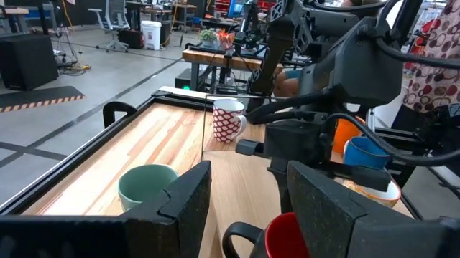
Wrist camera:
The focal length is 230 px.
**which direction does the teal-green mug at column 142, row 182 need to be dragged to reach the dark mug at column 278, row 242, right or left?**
Right

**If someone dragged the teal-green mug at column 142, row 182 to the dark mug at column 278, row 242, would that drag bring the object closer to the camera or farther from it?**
Closer

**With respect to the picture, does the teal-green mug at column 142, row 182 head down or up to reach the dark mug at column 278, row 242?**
Down

